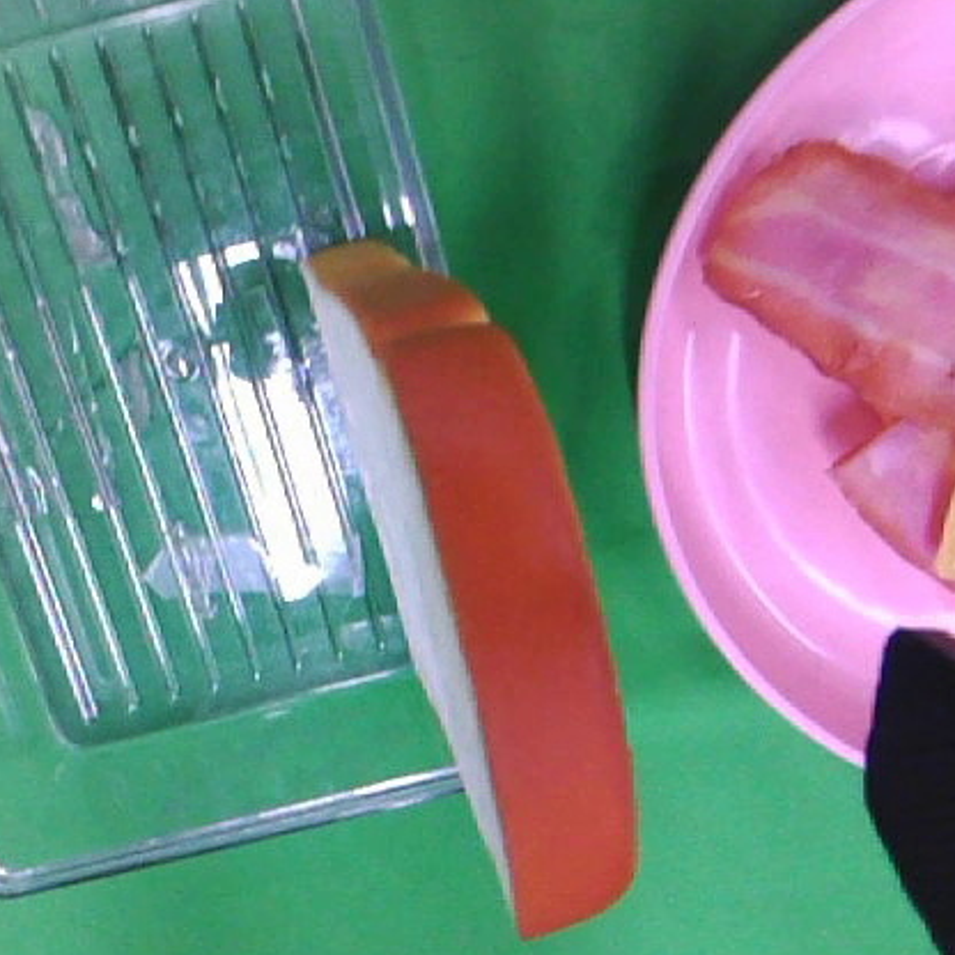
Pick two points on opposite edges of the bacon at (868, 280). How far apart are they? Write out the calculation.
Physical size ≈ 4.3 cm
Edge pixels: (820, 365), (922, 185)
Size in pixels = √((922 − 820)² + (365 − 185)²) = 207 px
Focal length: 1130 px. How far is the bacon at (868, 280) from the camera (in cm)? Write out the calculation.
Distance from the camera = focal length × physical size / size in pixels = 1130 × 4.3 / 207 = 23.5 cm
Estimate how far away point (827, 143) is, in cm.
24.8
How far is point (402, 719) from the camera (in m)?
0.294
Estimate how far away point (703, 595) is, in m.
0.257
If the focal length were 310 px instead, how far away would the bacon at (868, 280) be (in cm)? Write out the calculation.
Distance from the camera = focal length × physical size / size in pixels = 310 × 4.3 / 207 = 6.4 cm
